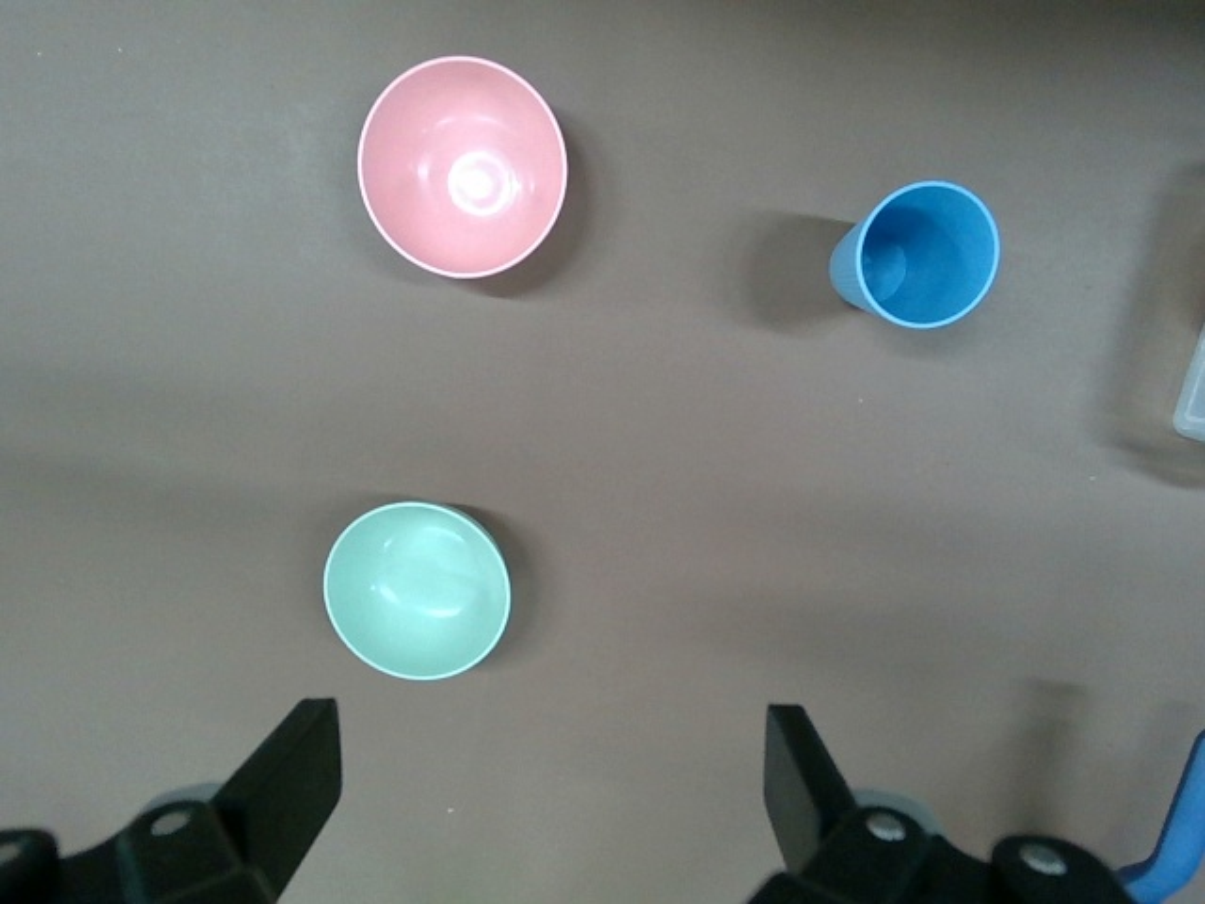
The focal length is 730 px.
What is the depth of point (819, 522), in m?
0.556
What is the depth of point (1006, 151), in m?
0.506
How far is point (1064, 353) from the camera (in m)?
0.529
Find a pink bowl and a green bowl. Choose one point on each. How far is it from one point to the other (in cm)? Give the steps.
Pink bowl: at (462, 145), depth ≈ 51.0 cm
Green bowl: at (417, 584), depth ≈ 57.2 cm
Difference across the image ≈ 32.3 cm
Depth difference = 57.2 - 51.0 = 6.2 cm
Straight-line distance = √(difference across the image² + depth difference²) = √(32.3² + 6.2²) = 32.9 cm
